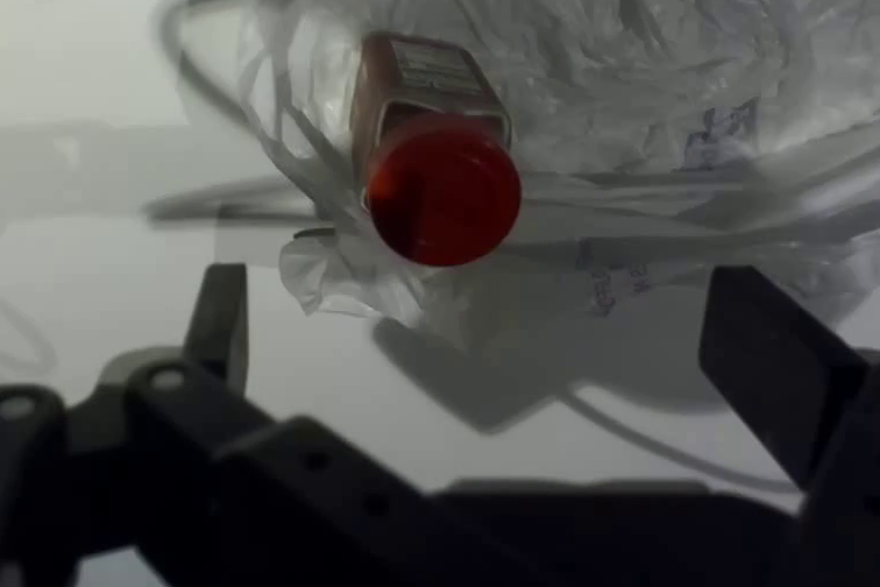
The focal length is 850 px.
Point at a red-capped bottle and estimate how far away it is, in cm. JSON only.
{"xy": [431, 122], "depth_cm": 25.1}
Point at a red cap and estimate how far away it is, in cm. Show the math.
Location: (440, 181)
Endpoints: (367, 189), (520, 189)
Size in the image = 520 - 367 = 153 px
Real size: about 4.4 cm
Depth = focal length * real size / size in the image = 850 * 4.4 / 153 = 24.4 cm
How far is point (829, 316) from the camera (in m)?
0.389
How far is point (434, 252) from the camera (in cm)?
25.0
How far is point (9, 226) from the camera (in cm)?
37.4
